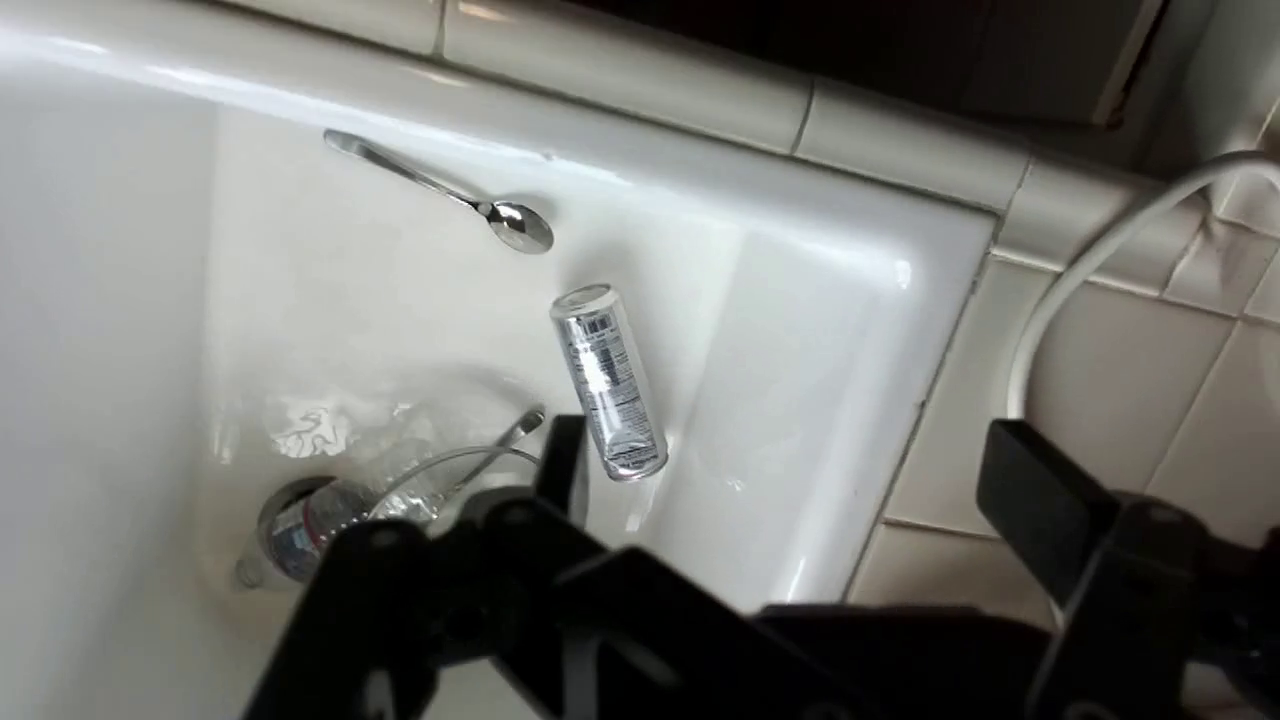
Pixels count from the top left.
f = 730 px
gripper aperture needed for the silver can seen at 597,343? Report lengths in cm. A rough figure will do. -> about 5 cm
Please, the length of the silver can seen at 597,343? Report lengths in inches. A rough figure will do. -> about 6 in
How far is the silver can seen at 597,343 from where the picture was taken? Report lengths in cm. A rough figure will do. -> about 51 cm
